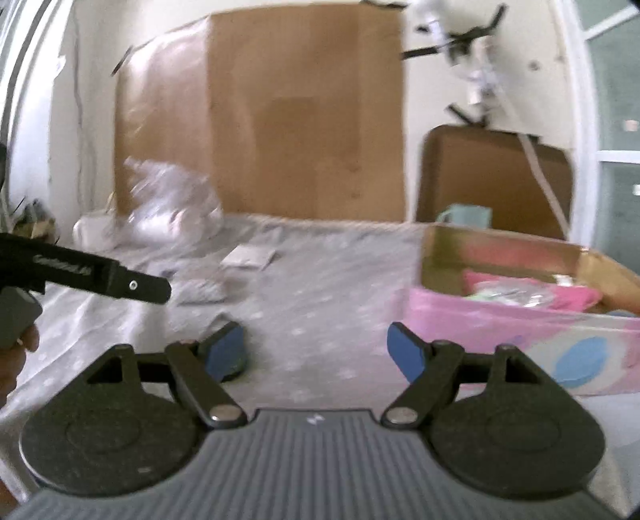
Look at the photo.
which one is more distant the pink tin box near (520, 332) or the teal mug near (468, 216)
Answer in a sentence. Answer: Of the pink tin box near (520, 332) and the teal mug near (468, 216), the camera is farther from the teal mug.
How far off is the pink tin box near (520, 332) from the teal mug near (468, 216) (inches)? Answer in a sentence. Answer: The distance separating the teal mug near (468, 216) and the pink tin box near (520, 332) is roughly 15 in.
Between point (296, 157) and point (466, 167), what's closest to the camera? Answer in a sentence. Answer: Of point (296, 157) and point (466, 167), nearest the camera position is point (466, 167).
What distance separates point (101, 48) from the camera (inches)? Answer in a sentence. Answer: Point (101, 48) sits 23 in from the camera.
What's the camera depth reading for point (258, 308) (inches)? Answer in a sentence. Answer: The scene depth at point (258, 308) is 13 in.
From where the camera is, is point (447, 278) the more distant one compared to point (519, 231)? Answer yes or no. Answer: no
